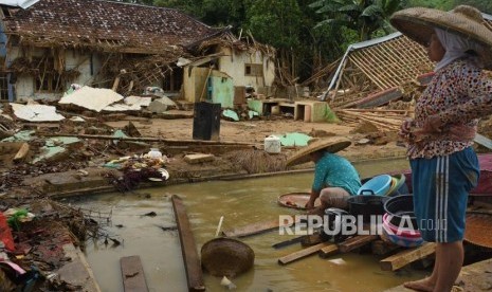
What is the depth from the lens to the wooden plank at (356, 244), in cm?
464.1
